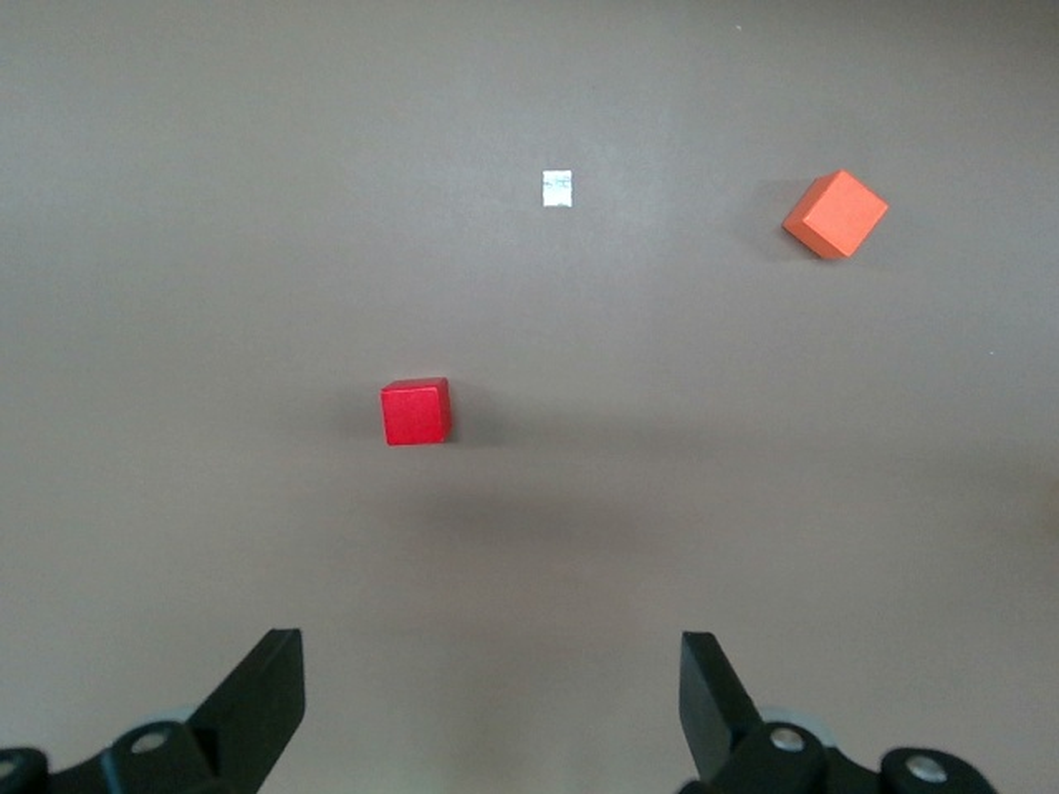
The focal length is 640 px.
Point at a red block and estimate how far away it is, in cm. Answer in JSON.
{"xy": [417, 417], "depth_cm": 54.2}
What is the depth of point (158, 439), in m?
0.595
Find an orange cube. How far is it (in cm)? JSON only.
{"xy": [836, 214], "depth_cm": 50.1}
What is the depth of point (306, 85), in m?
0.532
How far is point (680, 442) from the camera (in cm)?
58.5
